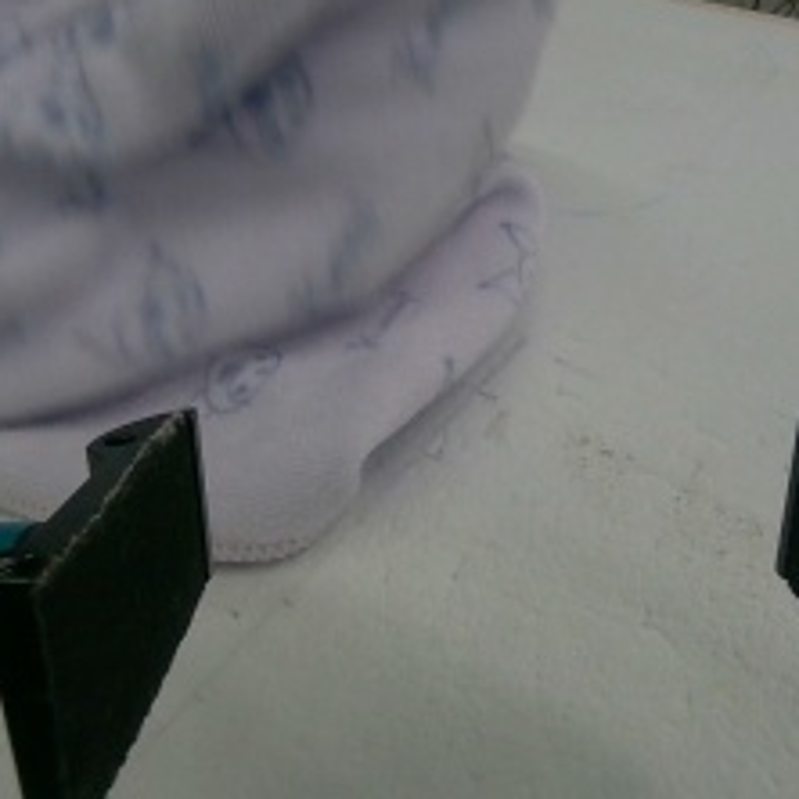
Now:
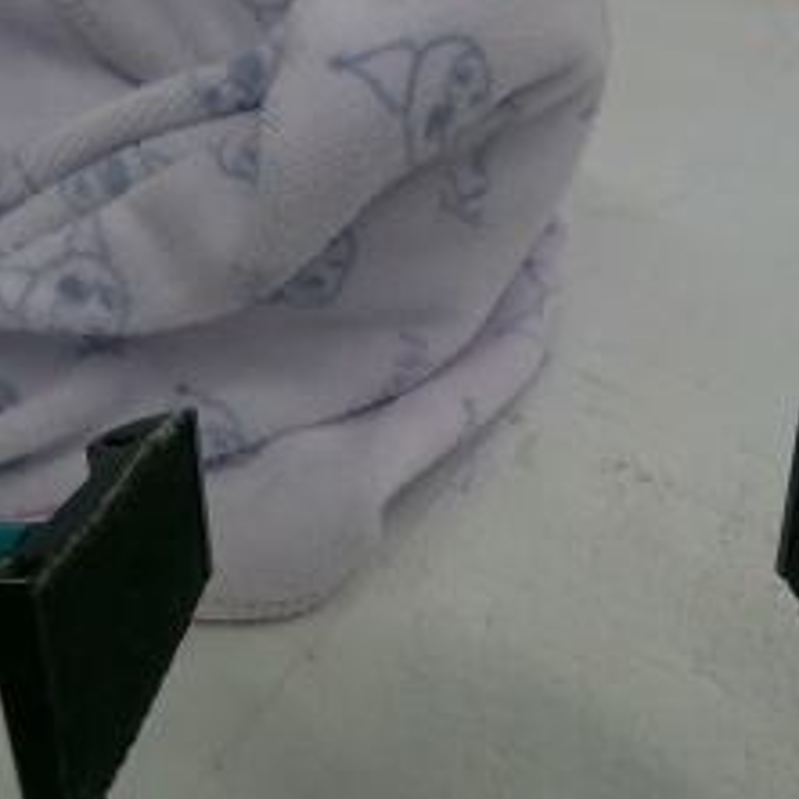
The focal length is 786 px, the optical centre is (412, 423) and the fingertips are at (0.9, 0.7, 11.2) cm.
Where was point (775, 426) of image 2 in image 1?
[733, 411]
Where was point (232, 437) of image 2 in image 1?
[222, 393]
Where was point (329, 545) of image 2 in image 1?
[311, 494]
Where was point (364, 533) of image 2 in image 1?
[345, 486]
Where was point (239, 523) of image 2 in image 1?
[226, 468]
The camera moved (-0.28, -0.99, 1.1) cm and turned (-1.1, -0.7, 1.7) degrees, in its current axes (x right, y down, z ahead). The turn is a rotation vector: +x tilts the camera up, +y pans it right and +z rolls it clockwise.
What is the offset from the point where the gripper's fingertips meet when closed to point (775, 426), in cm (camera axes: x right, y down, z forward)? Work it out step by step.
In image 1: (733, 411)
Lens distortion: small
With the camera's turn undone = (733, 411) rotated by (1.1, 0.7, -1.7) degrees = (744, 386)
Shift in y = 386 − 426 = -40 px
Pixels from centre = 386 − 423 = -37 px
Depth = (focal length × move down − pixels from centre × move ahead) ÷ shift = (786 × (-0.99) − (-37) × 1.1) ÷ (-40) = (-778.14 − (-40.7)) ÷ (-40) = -737.44 ÷ (-40) = 18.4 cm
Right of the camera = (x − centre x) × depth ÷ focal length = (775 − 412) × 18.4 ÷ 786 = 8.5 cm
Down from the camera = (y − centre y) × depth ÷ focal length = (426 − 423) × 18.4 ÷ 786 = 0.1 cm
From the fingertips = (right, down, depth) − fingertips = (8.5, 0.1, 18.4) − (0.9, 0.7, 11.2) = (7.6, -0.6, 7.2) cm
Between the fingers? no
